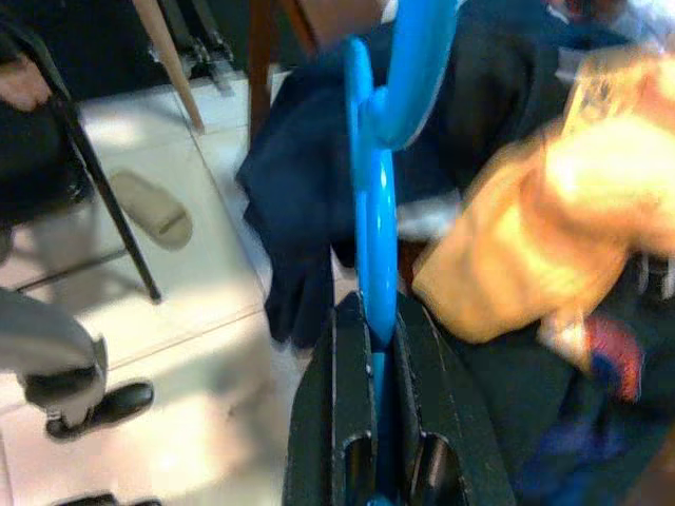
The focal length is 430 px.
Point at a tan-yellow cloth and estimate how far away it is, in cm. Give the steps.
Position in the image: (500, 273)
Endpoints: (513, 145), (626, 259)
Apparent size = √((626 − 513)² + (259 − 145)²) = 161 px
Physical size ≈ 8.2 cm
Distance = focal length × physical size ÷ apparent size = 430 × 8.2 ÷ 161 = 21.9 cm
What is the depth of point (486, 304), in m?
0.217
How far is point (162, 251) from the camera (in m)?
0.976
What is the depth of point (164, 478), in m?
0.772
